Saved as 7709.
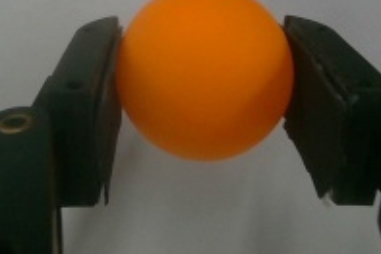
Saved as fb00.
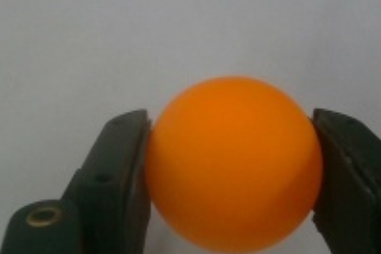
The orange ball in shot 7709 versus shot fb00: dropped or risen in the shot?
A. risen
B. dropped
A.
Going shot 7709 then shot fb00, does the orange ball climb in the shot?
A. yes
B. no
B.
